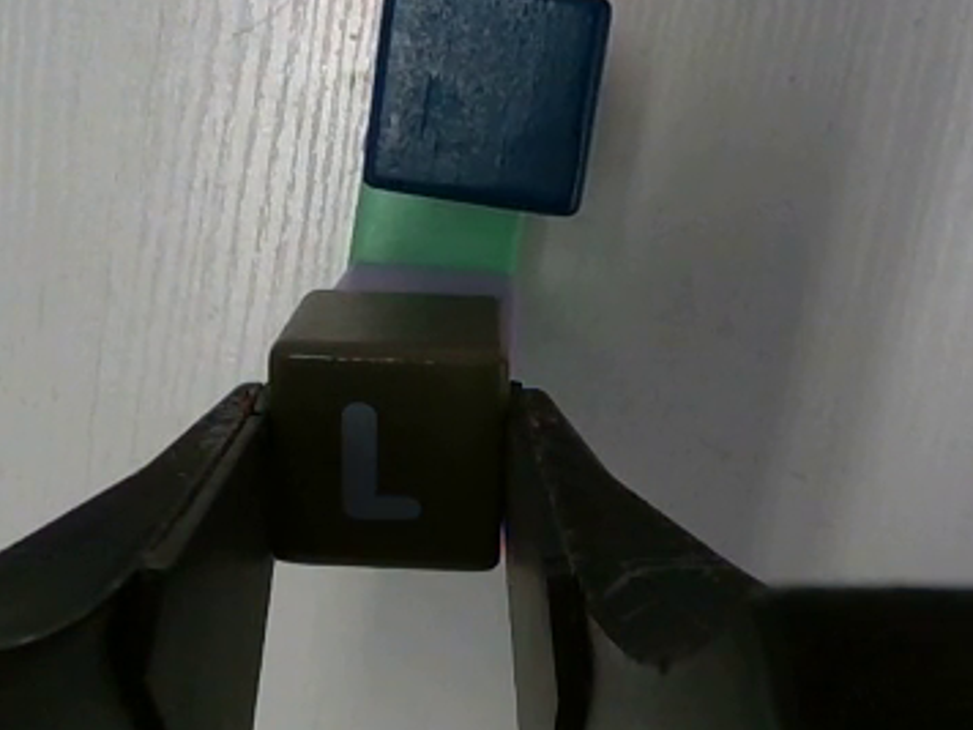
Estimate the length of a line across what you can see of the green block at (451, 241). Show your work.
Real span: about 2.8 cm
Edge pixels: (353, 227), (517, 251)
Span in the image = sqrt((517 - 353)^2 + (251 - 227)^2) = 166 px
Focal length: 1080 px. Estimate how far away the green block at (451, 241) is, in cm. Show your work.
Depth = focal length * real span / span in the image = 1080 * 2.8 / 166 = 18.2 cm
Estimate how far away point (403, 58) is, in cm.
14.2
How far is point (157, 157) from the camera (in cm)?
22.3
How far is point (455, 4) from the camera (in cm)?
14.1
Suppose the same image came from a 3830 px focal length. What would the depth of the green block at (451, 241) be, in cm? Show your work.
Depth = focal length * real span / span in the image = 3830 * 2.8 / 166 = 64.6 cm
